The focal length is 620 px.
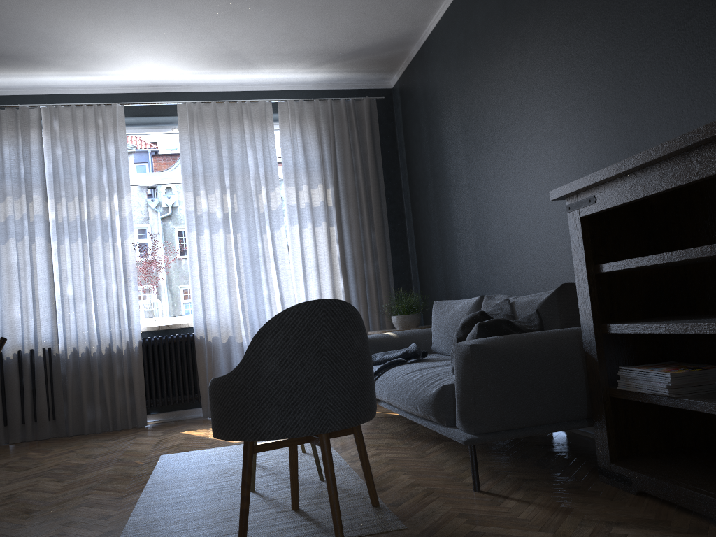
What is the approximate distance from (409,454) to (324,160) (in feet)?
10.5

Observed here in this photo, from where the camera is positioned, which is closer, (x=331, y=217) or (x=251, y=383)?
(x=251, y=383)

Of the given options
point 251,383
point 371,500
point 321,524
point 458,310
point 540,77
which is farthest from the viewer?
point 458,310

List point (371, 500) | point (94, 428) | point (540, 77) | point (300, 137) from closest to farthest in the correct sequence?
1. point (371, 500)
2. point (540, 77)
3. point (94, 428)
4. point (300, 137)

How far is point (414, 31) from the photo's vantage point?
5.05 metres

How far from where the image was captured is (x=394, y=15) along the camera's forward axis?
4744 mm

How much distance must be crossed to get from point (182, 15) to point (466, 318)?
10.2 feet

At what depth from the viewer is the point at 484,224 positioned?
4294 mm

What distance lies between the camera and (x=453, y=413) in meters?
2.69

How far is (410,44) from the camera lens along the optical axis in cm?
528

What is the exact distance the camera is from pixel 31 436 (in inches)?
198

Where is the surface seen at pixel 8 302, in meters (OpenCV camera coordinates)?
(-2.85, 0.20, 5.06)

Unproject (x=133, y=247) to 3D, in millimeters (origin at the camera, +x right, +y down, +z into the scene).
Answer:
(-1926, -262, 5329)

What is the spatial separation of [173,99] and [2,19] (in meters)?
1.61

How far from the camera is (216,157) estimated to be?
217 inches

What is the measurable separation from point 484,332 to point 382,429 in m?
1.59

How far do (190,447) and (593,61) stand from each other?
328cm

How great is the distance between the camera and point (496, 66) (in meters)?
3.92

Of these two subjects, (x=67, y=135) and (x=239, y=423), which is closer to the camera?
(x=239, y=423)

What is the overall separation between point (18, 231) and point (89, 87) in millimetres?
1410

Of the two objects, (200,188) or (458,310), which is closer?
(458,310)

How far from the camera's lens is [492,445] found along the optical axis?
3.25m

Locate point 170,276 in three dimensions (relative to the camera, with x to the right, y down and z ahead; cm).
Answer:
(-173, -2, 573)
